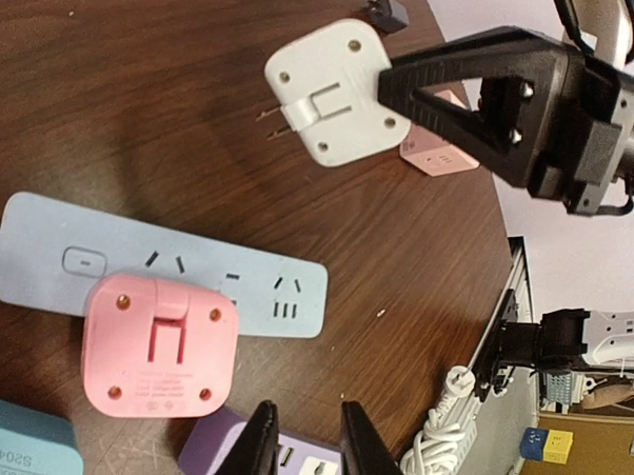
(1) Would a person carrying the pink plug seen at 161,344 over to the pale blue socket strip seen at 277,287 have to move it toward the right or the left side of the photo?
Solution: right
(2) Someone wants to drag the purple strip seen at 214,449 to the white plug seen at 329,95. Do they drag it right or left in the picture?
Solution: right
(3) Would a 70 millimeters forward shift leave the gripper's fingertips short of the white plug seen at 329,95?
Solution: Yes
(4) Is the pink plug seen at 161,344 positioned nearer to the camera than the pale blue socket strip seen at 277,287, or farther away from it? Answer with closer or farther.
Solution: closer
